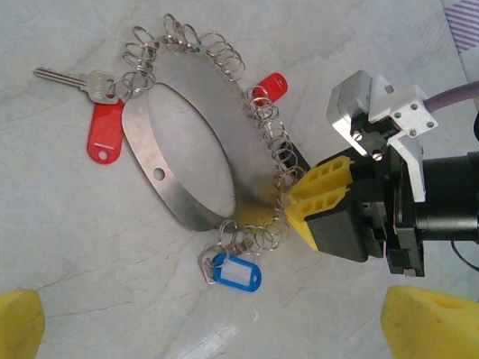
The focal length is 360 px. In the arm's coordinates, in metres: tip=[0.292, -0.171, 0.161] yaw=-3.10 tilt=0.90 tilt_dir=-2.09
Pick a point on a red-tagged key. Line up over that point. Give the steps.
Red-tagged key: pixel (106, 133)
Going straight down, the gripper lands at: (75, 288)
Error right in the image ≈ 0.009 m
Error up in the image ≈ 0.097 m
Image right, in the arm's axes = (cos(yaw), sin(yaw)) = (cos(-3.10), sin(-3.10)) = (-0.999, -0.042)
Image up, in the arm's axes = (-sin(yaw), cos(yaw)) = (0.042, -0.999)
Move = error right · image right + error up · image up = 0.009 · (-0.999, -0.042) + 0.097 · (0.042, -0.999) = (-0.005, -0.097) m
Goal = tip + move = (0.292, -0.171) + (-0.005, -0.097) = (0.287, -0.268) m
Distance to move = √((-0.005)² + (-0.097)²) = 0.097 m
Lined up already (within 0.02 m)? 0.097 ≥ 0.02, so no
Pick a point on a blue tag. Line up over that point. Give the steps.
Blue tag: pixel (238, 274)
Going straight down, the gripper lands at: (75, 288)
Error right in the image ≈ 0.118 m
Error up in the image ≈ 0.006 m
Image right, in the arm's axes = (cos(yaw), sin(yaw)) = (cos(-3.10), sin(-3.10)) = (-0.999, -0.042)
Image up, in the arm's axes = (-sin(yaw), cos(yaw)) = (0.042, -0.999)
Move = error right · image right + error up · image up = 0.118 · (-0.999, -0.042) + 0.006 · (0.042, -0.999) = (-0.118, -0.011) m
Goal = tip + move = (0.292, -0.171) + (-0.118, -0.011) = (0.174, -0.182) m
Distance to move = √((-0.118)² + (-0.011)²) = 0.119 m
Lined up already (within 0.02 m)? 0.119 ≥ 0.02, so no
